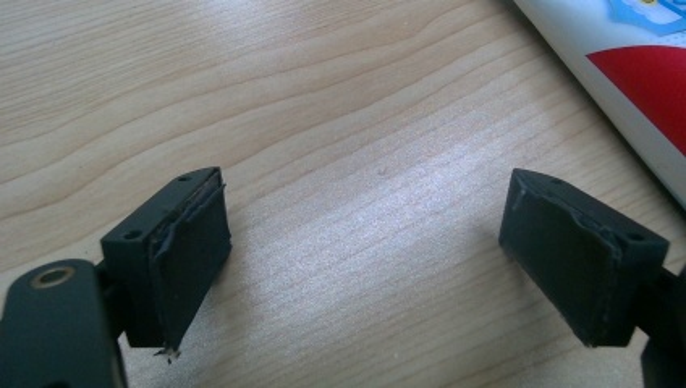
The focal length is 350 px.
Between pixel (647, 309) and the tube located at (631, 73), the object deeper in the scene is the tube located at (631, 73).
Between pixel (402, 120) and pixel (625, 364), the object deeper in the scene is pixel (402, 120).
Between pixel (638, 118) and pixel (410, 29), the object deeper in the scene is pixel (410, 29).
Measured from the camera, pixel (131, 144) is twelve centimetres away.
The straight-line distance between pixel (638, 118) and pixel (131, 144) is sixteen centimetres.
Looking through the camera, pixel (170, 104) is about twelve centimetres away.
Pixel (410, 29) lies at a distance from the tube located at (631, 73) of about eight centimetres.
The segment joining pixel (402, 120) and pixel (647, 309) has a length of eight centimetres.
